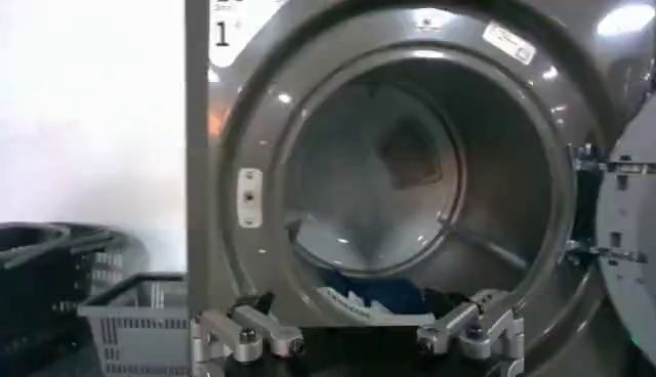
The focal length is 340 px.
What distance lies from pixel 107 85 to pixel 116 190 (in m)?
0.14

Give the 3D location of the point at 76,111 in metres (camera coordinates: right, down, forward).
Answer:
(-0.327, -0.106, 0.434)

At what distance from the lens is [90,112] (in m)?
0.43

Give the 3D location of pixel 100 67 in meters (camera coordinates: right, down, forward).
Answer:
(-0.292, -0.161, 0.430)

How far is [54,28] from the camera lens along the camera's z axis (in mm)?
422

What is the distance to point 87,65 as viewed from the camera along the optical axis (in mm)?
429

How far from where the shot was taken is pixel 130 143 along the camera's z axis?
445mm

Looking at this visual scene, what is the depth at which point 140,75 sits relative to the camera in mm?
436

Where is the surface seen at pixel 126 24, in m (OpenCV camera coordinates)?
(-0.258, -0.216, 0.428)

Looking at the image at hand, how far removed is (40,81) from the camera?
16.80 inches

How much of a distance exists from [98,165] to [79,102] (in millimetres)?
82

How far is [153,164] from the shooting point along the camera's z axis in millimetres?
452

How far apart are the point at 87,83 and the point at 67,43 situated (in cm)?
5.3

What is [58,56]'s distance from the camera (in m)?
0.42

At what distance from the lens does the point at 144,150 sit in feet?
1.47
